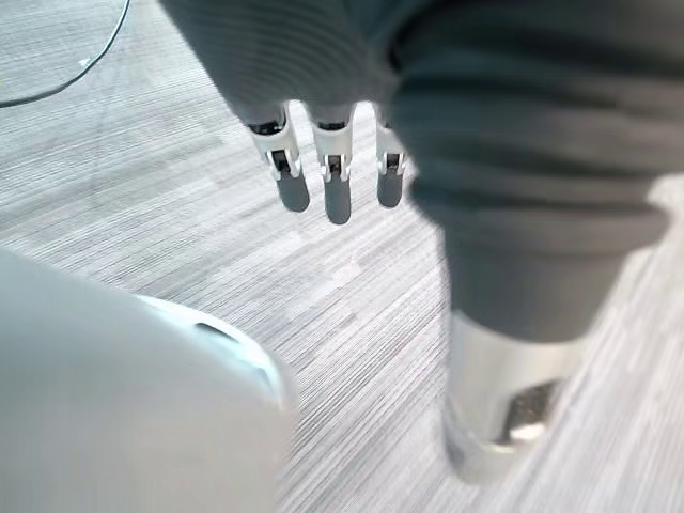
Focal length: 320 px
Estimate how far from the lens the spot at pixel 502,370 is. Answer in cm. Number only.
15.4
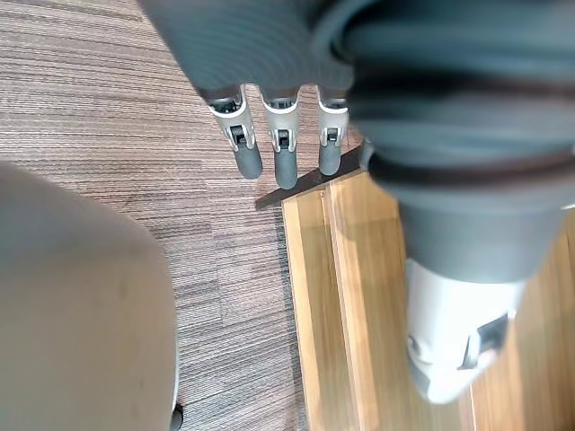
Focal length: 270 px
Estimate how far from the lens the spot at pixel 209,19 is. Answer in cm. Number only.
6.3
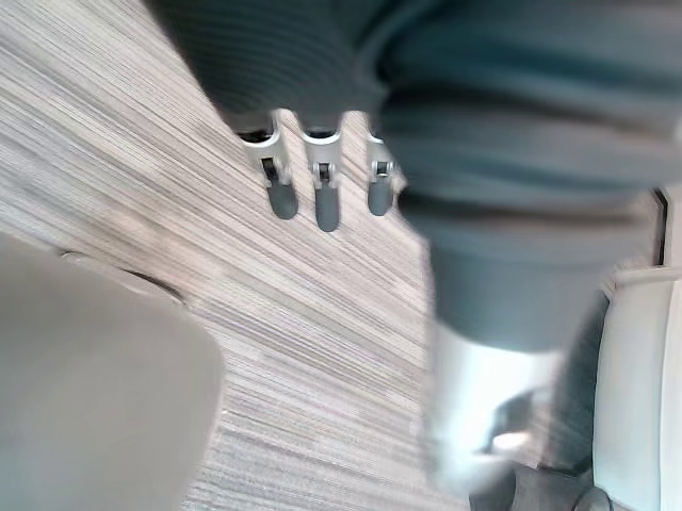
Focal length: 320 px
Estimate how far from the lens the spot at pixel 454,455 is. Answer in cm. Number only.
11.8
